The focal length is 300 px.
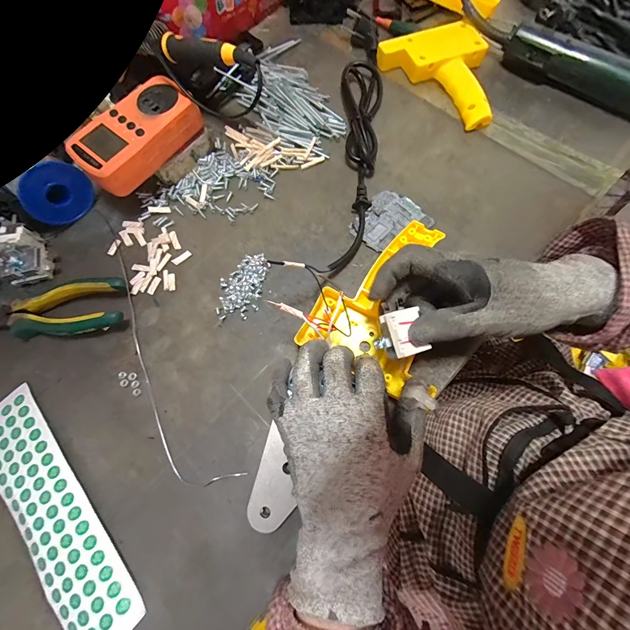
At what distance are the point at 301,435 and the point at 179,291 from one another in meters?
0.198

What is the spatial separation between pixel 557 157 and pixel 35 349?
0.593 metres

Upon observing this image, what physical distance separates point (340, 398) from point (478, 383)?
312 millimetres

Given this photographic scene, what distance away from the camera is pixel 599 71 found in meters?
0.353

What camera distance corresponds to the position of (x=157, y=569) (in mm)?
242

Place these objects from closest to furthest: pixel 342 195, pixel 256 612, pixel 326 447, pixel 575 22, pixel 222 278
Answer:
1. pixel 326 447
2. pixel 256 612
3. pixel 222 278
4. pixel 342 195
5. pixel 575 22

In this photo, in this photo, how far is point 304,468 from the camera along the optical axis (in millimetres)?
215

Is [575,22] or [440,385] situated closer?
[440,385]

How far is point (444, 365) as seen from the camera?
0.924ft

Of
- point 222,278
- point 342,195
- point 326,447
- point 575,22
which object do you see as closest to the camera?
point 326,447

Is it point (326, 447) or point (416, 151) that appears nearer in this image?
point (326, 447)

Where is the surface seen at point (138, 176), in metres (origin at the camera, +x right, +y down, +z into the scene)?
(-0.177, -0.139, 0.306)

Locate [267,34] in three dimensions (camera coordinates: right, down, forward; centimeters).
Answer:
(-6.7, -39.6, 43.0)

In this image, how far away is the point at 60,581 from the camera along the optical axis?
0.753ft

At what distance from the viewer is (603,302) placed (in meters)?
0.211

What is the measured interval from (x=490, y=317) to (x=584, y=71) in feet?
1.231

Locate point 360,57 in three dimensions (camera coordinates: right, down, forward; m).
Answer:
(0.061, -0.346, 0.410)

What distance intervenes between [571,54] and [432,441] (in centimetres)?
49.4

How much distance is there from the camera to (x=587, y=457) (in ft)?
0.858

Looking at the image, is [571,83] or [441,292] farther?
[571,83]

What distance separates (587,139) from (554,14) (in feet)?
0.600

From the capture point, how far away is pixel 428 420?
0.410 meters

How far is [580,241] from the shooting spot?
255 mm
